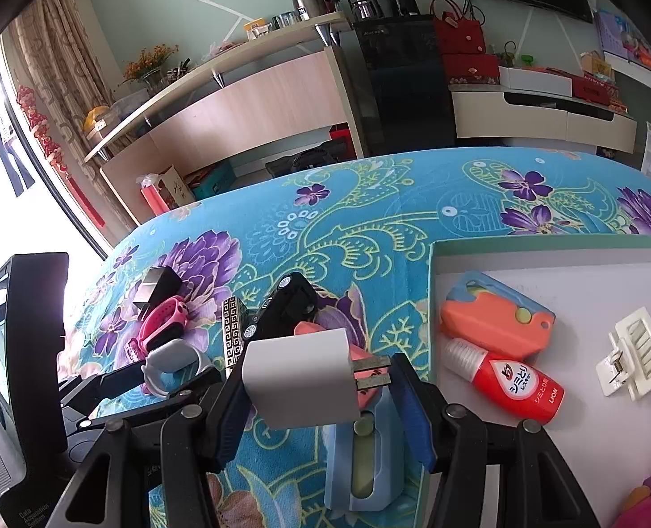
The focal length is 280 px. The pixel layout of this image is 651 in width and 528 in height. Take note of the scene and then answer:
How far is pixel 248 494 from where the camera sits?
113 mm

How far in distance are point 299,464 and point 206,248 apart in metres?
0.271

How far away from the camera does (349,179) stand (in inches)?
12.45

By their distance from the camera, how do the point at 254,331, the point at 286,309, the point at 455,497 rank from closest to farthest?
the point at 455,497 → the point at 254,331 → the point at 286,309

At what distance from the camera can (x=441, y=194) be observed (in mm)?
253

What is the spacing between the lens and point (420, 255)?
0.694 ft

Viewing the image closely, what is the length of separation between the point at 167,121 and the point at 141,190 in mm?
456

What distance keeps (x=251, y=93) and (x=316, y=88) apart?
32.8 cm

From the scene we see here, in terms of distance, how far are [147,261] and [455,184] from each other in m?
0.430

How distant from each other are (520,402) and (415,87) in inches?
46.84

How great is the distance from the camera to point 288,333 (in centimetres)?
18.5

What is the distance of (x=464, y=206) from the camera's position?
0.234m

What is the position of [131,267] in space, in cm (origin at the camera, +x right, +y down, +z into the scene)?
(-31.6, -0.2, 36.6)

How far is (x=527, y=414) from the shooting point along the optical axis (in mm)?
92

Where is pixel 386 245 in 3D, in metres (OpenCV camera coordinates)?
(0.052, -0.017, 0.230)

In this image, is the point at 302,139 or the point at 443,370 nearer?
the point at 443,370

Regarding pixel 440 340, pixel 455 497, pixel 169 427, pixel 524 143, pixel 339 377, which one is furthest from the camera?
pixel 524 143

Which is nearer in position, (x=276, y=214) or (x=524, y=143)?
(x=276, y=214)

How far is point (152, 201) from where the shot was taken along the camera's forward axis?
1213mm

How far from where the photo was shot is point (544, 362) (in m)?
0.116

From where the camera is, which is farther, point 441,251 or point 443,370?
point 441,251

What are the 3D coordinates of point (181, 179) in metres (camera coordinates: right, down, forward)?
(-0.792, -0.487, 1.316)

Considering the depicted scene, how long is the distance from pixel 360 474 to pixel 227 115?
61.45 inches
